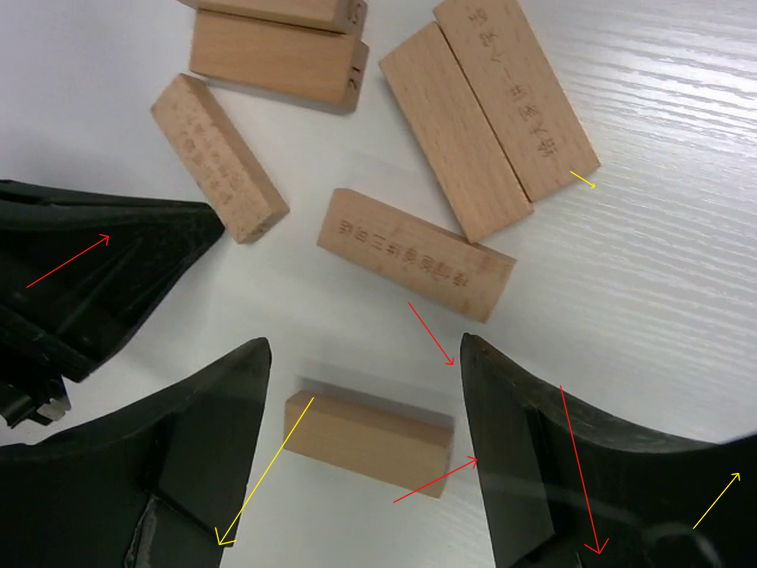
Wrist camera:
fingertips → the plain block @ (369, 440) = 2.7 inches
